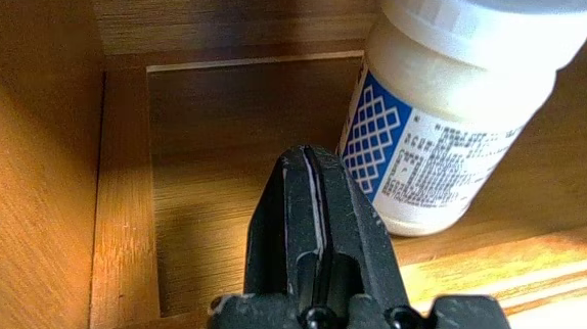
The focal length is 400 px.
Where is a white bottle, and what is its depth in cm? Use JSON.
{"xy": [483, 17], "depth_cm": 10.4}
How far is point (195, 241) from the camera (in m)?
0.163
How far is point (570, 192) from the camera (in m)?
0.198
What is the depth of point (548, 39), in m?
0.105
